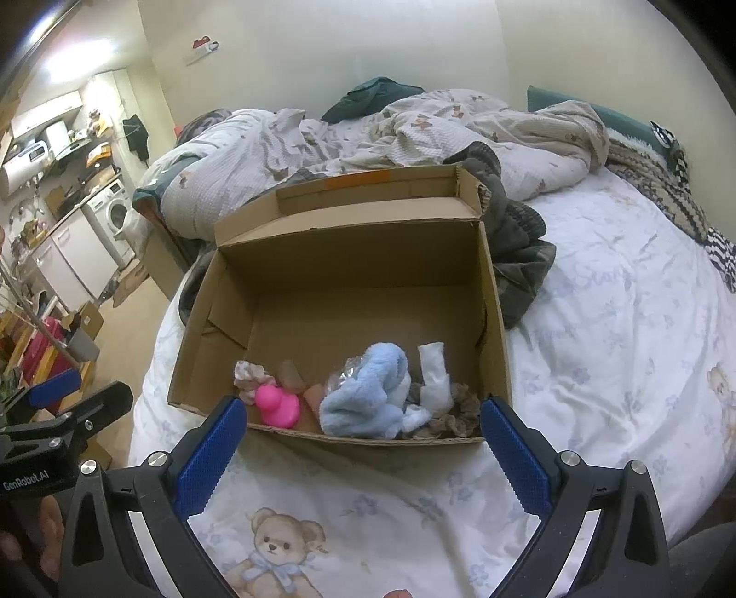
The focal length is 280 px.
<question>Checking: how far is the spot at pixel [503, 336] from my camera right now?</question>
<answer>about 176 millimetres</answer>
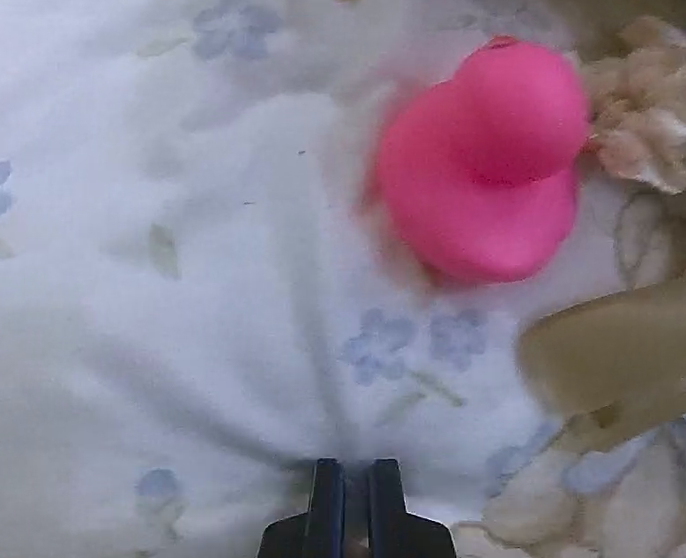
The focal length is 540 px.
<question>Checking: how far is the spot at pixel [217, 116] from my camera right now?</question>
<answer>about 120 millimetres</answer>
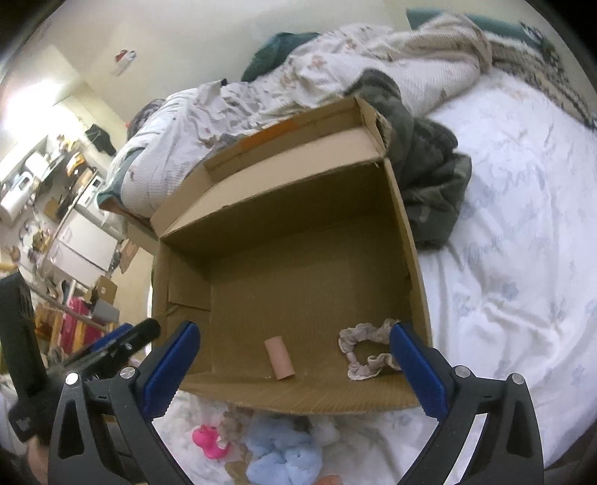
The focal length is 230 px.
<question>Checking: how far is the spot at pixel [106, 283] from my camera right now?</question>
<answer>about 1600 millimetres</answer>
